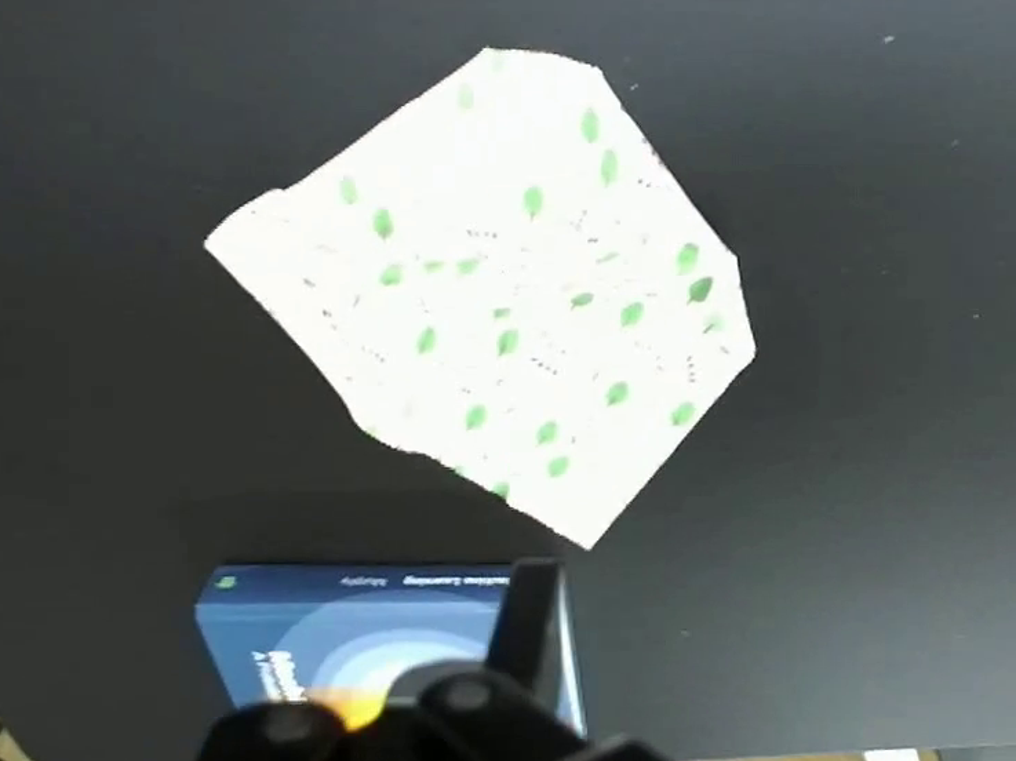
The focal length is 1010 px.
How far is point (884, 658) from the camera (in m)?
0.696
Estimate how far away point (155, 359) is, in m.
0.596
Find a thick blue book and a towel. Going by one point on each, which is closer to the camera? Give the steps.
Thick blue book: pixel (313, 615), depth ≈ 65.2 cm
Towel: pixel (534, 294), depth ≈ 55.7 cm
Depths: 55.7 < 65.2
Closer: towel
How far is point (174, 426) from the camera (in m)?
0.622
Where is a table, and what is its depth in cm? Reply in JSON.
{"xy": [1002, 401], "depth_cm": 57.6}
